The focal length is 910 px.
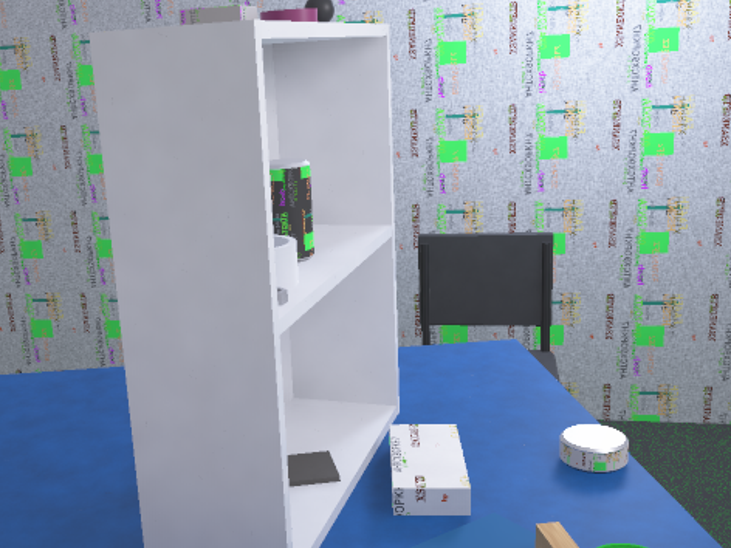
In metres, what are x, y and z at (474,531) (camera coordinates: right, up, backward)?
(0.125, -0.297, -1.060)

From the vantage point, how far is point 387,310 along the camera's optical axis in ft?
4.465

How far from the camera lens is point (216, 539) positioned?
3.089 ft

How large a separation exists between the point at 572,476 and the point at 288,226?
486 millimetres

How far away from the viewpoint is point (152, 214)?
2.848 ft

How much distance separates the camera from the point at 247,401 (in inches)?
35.09

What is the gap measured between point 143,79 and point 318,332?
0.639 m

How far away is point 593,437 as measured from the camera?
1.226 meters

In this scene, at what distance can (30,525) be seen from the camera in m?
1.082

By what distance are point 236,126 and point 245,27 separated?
8.8 cm

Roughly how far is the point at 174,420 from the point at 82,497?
0.322 m

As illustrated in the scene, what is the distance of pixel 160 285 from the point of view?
0.885 metres

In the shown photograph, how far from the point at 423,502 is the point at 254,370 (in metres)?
0.329

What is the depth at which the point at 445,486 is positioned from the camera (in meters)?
1.090

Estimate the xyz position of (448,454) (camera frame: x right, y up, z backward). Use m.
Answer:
(0.105, -0.231, -1.177)

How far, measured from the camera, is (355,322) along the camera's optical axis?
137.9cm

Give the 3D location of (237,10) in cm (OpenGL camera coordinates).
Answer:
(-13.6, 28.2, -96.4)
